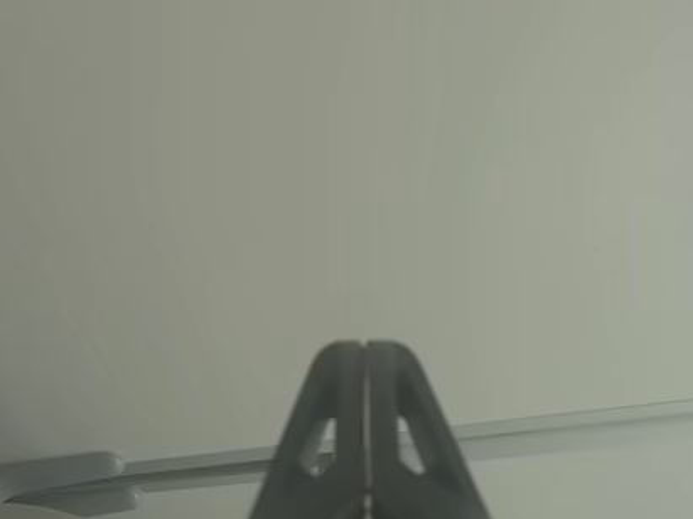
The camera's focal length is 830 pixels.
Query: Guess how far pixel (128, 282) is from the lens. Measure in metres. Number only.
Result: 0.777
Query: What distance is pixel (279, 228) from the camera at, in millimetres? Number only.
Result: 735
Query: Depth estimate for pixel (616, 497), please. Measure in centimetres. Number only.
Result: 94.5
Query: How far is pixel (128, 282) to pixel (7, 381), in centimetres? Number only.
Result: 20.2
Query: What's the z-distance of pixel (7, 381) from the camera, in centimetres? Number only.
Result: 86.6
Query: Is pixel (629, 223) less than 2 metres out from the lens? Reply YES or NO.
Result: YES.
